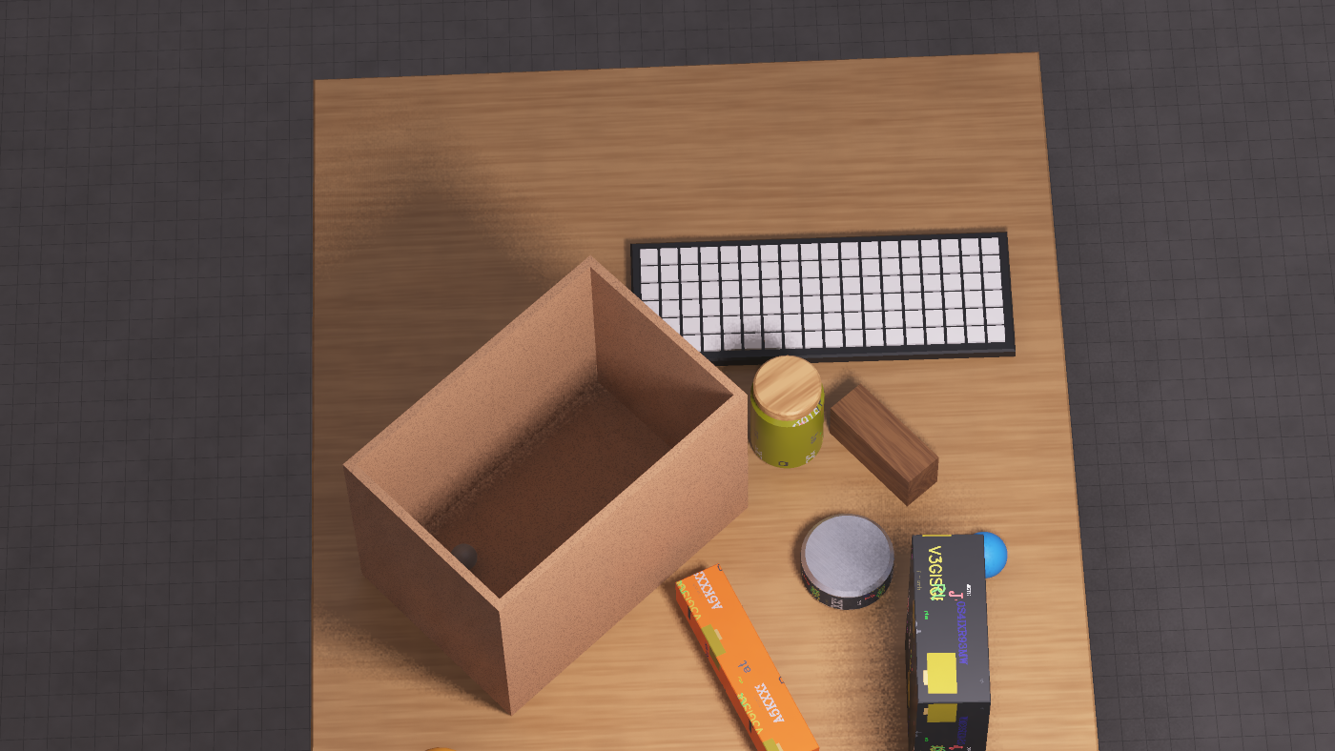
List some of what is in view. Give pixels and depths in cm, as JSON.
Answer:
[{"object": "ball", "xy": [465, 555], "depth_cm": 417.2}, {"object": "box", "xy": [947, 644], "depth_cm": 390.4}]

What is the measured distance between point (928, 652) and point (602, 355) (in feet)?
1.636

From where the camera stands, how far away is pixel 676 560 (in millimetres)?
4174

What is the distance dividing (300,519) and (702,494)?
1222mm

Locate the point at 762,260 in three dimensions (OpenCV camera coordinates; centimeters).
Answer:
(9.0, -10.9, 432.6)

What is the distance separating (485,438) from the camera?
13.699 ft

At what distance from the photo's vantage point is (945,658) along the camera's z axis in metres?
3.899

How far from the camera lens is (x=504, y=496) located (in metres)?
4.227

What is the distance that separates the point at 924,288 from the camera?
14.132 feet

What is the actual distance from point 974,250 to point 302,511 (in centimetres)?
119.4

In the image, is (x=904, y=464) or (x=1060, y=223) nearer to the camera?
(x=904, y=464)

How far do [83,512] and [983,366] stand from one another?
1.376 m

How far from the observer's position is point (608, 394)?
14.028 feet

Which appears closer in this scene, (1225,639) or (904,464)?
(904,464)

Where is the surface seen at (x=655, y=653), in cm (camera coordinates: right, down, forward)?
(-1.1, 25.2, 415.1)

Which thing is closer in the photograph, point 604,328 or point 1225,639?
point 604,328

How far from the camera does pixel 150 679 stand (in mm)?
5149

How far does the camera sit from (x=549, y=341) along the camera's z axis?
13.569 ft
